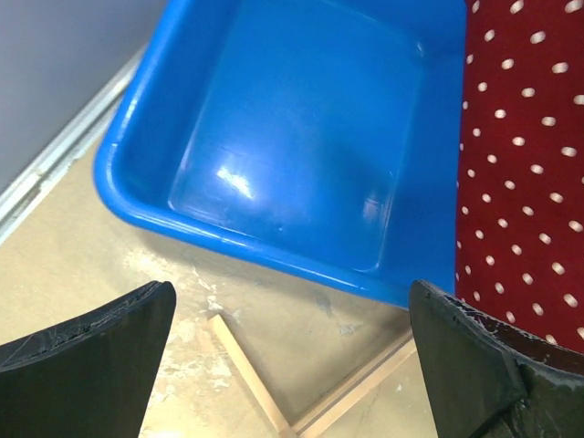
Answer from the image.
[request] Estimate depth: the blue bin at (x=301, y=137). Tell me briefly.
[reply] It's 45.1 centimeters away.
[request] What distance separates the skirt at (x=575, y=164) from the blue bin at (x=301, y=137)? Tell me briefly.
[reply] Looks like 30.6 centimeters.
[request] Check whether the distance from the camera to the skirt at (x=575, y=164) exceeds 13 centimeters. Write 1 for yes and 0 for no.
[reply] 1
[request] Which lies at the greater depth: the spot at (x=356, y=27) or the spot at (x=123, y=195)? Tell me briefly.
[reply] The spot at (x=356, y=27), I'd say.
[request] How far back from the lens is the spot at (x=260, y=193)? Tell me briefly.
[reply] Approximately 42.6 centimeters.
